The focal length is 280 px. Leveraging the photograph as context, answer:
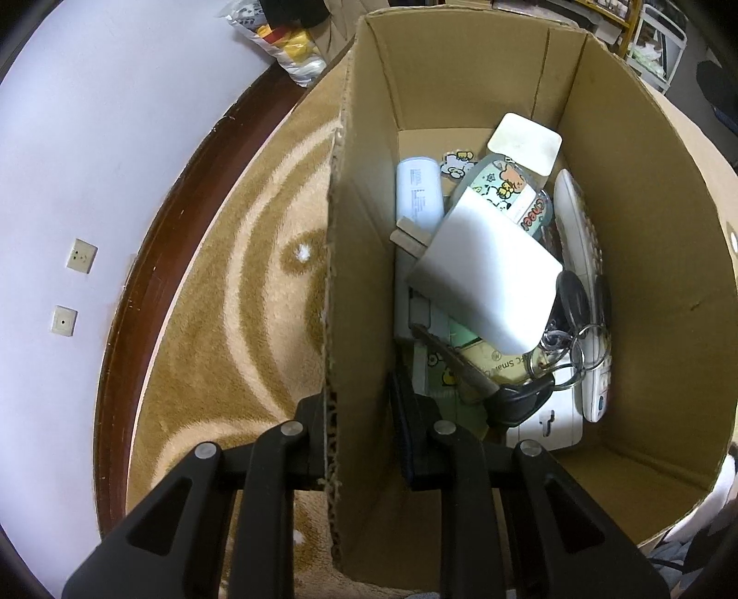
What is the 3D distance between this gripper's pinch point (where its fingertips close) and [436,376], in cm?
4.0

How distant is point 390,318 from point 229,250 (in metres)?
0.150

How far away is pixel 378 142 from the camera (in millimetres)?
117

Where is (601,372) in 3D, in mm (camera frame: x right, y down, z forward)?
(117, 35, 101)

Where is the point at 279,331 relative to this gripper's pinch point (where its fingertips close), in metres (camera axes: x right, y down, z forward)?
(-0.056, -0.015, 0.052)

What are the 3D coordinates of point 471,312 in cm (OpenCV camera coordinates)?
(4.3, 0.5, 11.1)

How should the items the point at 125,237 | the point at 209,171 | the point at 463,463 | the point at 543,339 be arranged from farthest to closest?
the point at 209,171
the point at 125,237
the point at 543,339
the point at 463,463

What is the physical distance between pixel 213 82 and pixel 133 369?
1044 mm

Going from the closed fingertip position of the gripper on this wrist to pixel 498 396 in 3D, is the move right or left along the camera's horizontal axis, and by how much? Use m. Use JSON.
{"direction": "right", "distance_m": 0.061}

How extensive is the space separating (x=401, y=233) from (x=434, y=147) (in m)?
0.095

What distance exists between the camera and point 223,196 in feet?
2.634

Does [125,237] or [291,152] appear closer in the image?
[291,152]

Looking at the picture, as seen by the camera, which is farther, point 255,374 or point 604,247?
point 255,374

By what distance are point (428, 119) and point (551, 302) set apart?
6.11 inches

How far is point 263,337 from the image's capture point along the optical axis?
18.4 centimetres

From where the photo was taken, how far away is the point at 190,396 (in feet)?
0.602

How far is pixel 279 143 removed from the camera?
0.226 meters

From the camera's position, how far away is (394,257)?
5.61 inches

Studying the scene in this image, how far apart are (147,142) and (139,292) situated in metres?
0.493

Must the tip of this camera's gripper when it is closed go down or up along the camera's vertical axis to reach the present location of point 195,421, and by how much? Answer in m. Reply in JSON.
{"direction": "down", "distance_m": 0.059}

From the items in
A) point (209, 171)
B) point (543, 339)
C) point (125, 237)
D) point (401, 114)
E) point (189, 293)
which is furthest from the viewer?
point (209, 171)

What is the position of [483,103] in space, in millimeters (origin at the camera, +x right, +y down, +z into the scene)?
(84, -139, 152)

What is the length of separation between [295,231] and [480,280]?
138 mm

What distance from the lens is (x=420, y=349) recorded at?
0.439 ft

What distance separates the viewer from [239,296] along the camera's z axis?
194 millimetres

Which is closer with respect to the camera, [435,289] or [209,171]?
[435,289]

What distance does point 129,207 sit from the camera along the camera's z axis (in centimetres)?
60.8
